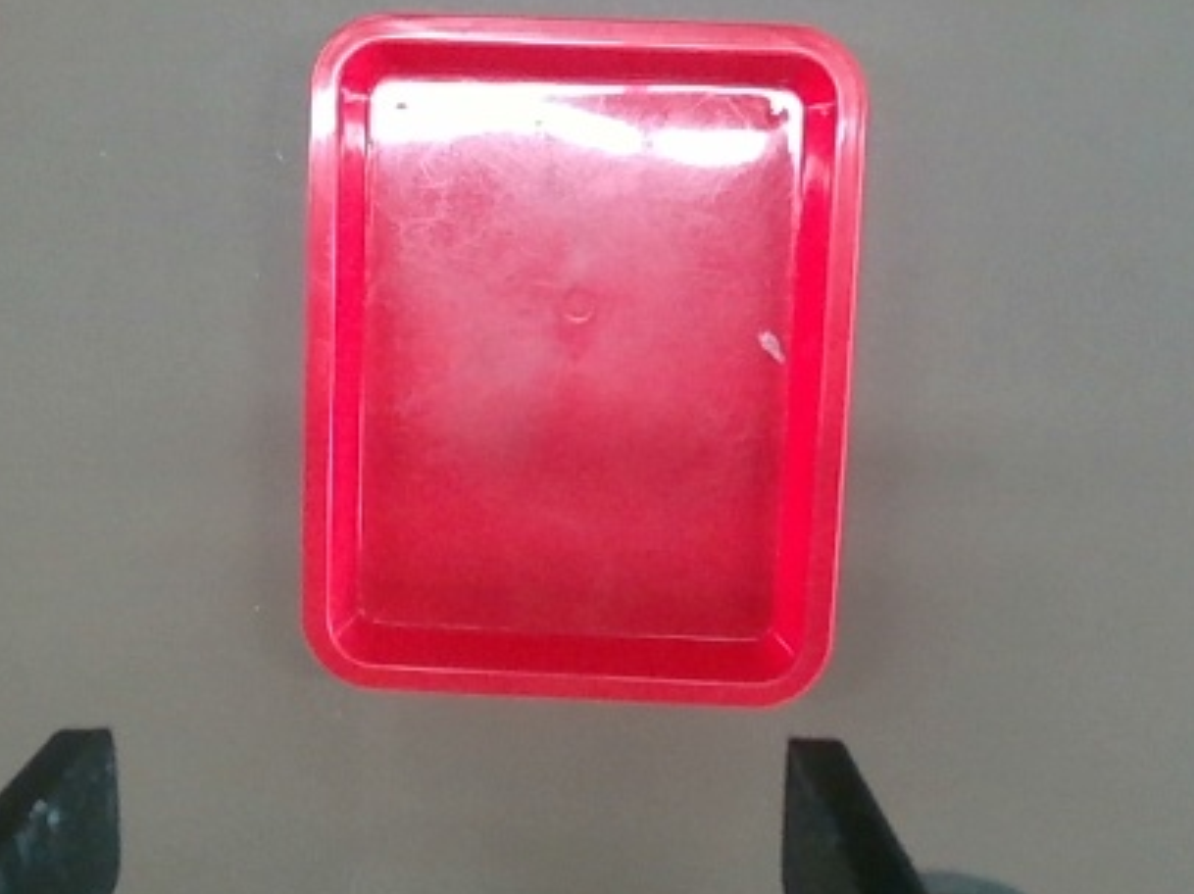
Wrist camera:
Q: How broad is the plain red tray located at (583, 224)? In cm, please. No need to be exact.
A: It measures about 26 cm.
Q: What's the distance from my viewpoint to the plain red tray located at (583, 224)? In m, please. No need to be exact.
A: That's 0.58 m.
